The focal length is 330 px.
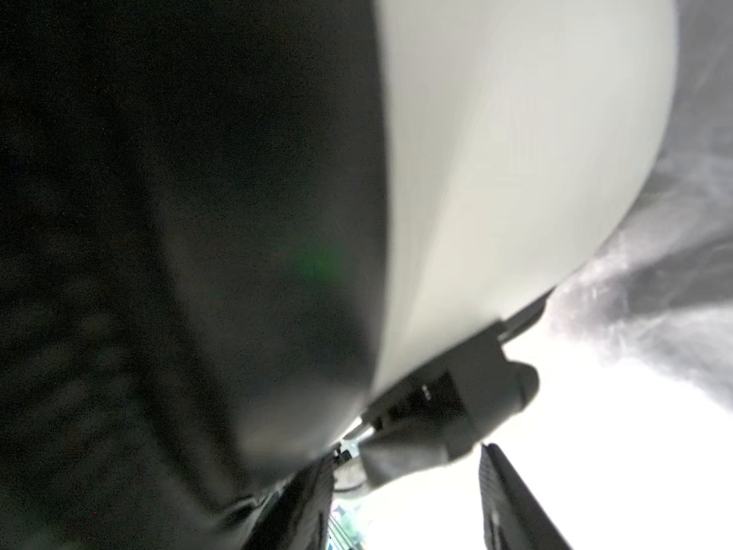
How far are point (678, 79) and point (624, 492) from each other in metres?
0.114

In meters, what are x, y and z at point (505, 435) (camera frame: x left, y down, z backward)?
(-0.064, 0.069, -0.146)

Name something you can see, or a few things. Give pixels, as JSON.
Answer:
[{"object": "white shell", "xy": [521, 163]}, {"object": "black handle", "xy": [450, 410]}]

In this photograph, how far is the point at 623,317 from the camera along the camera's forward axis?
0.289ft

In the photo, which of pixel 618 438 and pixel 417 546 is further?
pixel 417 546

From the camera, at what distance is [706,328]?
0.071 metres

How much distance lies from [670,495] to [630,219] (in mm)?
76

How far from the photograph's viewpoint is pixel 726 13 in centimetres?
5.7

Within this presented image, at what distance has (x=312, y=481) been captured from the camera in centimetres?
8.1

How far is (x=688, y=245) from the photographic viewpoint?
0.233ft

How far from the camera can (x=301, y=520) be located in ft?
0.233

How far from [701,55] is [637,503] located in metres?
0.118

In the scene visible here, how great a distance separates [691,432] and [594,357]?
2.8 cm

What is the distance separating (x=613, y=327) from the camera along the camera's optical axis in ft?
0.299

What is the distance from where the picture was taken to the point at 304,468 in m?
0.083

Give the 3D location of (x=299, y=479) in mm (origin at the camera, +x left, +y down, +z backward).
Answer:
(15, 45, -81)

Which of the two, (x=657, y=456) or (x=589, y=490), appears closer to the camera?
(x=657, y=456)

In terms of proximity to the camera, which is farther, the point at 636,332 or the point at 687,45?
the point at 636,332
